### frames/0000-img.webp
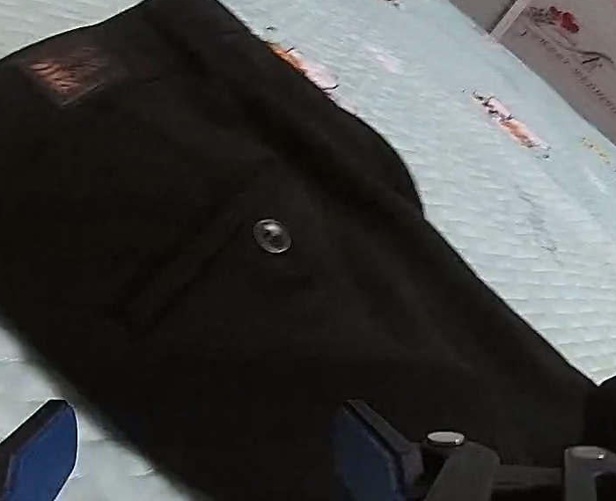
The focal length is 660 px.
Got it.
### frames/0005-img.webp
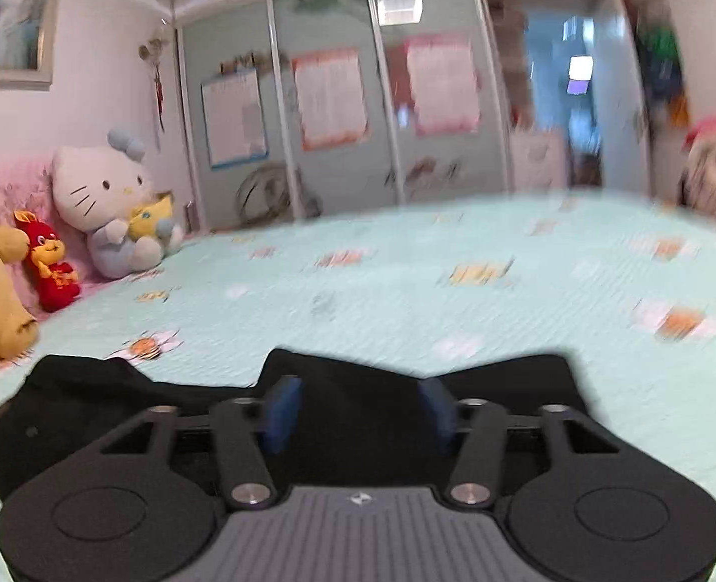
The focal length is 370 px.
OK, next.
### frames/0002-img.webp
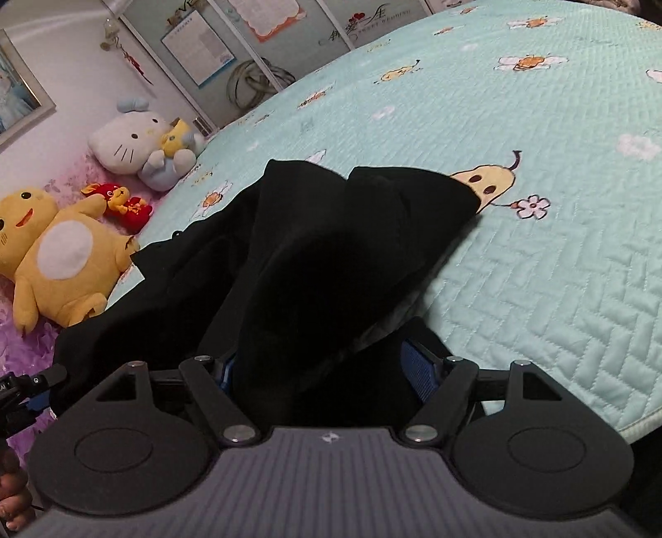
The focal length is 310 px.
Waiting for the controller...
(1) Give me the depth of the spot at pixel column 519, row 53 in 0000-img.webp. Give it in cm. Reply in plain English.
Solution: Roughly 217 cm from the viewpoint.
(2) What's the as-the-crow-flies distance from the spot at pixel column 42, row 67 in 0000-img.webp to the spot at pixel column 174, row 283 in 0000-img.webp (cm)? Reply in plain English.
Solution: Around 10 cm.
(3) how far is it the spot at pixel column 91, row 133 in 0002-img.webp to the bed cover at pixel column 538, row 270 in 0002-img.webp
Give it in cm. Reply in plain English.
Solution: Around 187 cm, point to point.
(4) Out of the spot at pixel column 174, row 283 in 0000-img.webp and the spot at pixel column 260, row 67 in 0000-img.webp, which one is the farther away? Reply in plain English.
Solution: It's the spot at pixel column 260, row 67 in 0000-img.webp.
